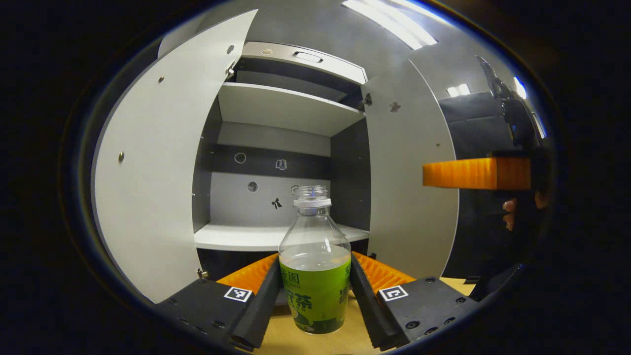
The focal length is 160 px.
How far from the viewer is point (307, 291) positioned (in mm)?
94

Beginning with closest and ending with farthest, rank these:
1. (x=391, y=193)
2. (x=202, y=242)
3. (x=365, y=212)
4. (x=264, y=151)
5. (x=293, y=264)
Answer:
(x=293, y=264) → (x=202, y=242) → (x=391, y=193) → (x=365, y=212) → (x=264, y=151)

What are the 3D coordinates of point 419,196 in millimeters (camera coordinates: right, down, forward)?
(239, 44, 302)

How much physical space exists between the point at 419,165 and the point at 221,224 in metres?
0.630

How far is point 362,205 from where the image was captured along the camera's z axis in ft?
1.627

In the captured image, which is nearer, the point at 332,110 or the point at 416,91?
the point at 416,91

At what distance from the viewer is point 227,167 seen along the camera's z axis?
531 mm

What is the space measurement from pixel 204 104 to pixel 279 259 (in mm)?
344

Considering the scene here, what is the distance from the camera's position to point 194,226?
28.6 cm

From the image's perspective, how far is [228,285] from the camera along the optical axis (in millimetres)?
68

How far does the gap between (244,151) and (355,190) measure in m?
0.450

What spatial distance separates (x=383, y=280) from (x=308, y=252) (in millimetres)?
60

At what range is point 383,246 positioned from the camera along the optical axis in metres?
0.376

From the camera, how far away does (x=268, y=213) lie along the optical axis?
0.579 m

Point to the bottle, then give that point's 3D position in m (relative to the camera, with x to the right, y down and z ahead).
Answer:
[314,266], at (0.000, 0.070, 0.097)

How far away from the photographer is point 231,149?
543 millimetres

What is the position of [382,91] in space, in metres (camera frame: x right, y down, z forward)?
(0.221, -0.322, 0.403)

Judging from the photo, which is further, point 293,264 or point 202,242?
point 202,242
